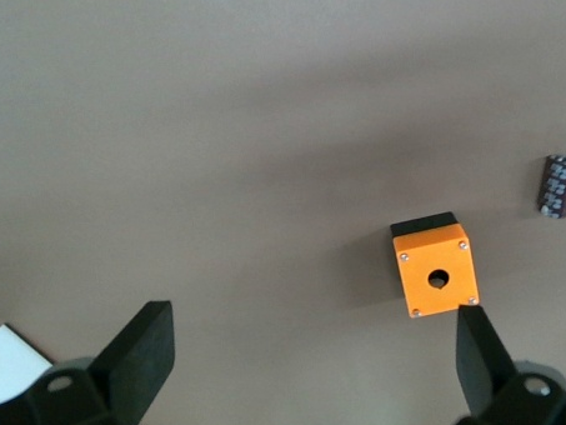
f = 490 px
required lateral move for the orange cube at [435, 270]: right
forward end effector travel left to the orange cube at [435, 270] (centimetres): 32
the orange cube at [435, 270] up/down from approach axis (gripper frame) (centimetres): 11 down
